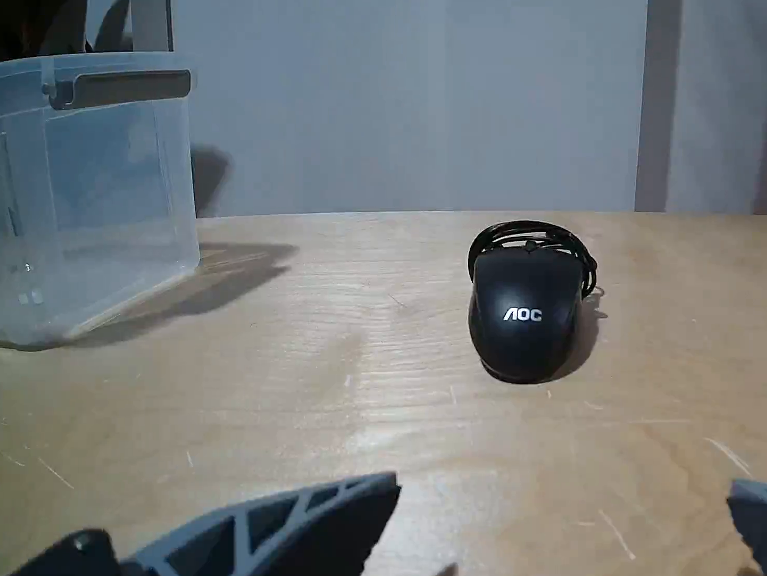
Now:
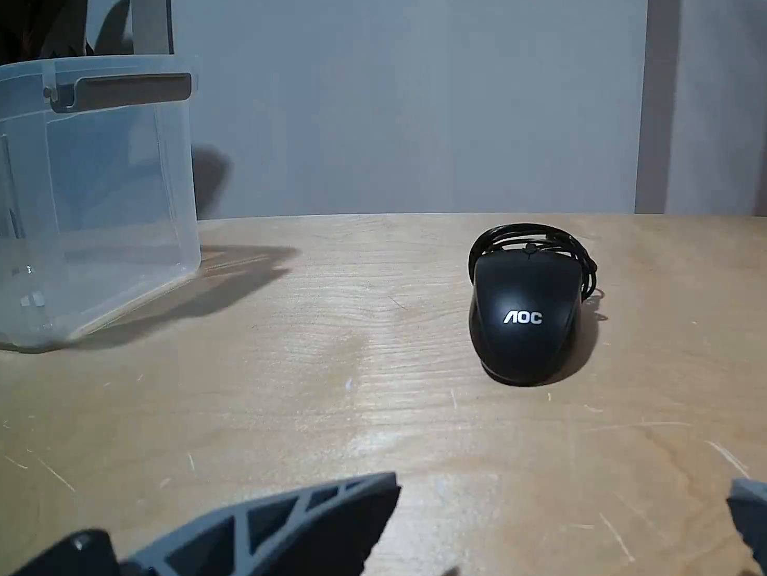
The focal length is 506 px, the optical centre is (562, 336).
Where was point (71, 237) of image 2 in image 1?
[69, 234]
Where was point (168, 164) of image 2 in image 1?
[167, 162]
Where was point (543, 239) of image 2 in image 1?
[543, 236]
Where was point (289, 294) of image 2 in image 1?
[288, 292]
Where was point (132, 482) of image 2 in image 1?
[130, 479]
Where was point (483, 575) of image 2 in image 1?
[482, 572]
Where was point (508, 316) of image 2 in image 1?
[508, 314]
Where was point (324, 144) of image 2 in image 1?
[323, 143]
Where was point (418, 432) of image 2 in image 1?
[417, 429]
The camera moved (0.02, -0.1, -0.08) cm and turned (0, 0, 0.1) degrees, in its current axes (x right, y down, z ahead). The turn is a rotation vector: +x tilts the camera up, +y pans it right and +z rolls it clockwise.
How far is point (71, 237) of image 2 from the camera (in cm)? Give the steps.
Match in image 1: (69, 234)
Lens distortion: too large to triangulate
Depth by eye ~ 24.8 cm
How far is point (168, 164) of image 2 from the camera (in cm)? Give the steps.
Match in image 1: (167, 162)
Lens distortion: too large to triangulate
Depth by eye ~ 32.2 cm
